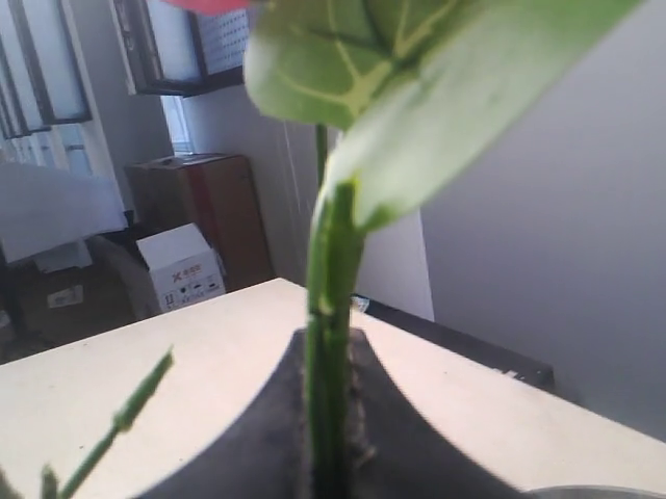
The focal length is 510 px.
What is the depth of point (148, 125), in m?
2.62
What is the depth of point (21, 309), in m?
1.48
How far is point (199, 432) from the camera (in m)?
0.53
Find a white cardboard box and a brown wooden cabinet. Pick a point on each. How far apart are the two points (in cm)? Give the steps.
White cardboard box: at (182, 266), depth ≈ 166.5 cm
Brown wooden cabinet: at (212, 212), depth ≈ 186.3 cm
Gap across the image ≈ 18.9 cm
Depth gap = 186.3 − 166.5 = 19.8 cm
Straight-line distance = √(gap across the image² + depth gap²) = √(18.9² + 19.8²) = 27.4 cm
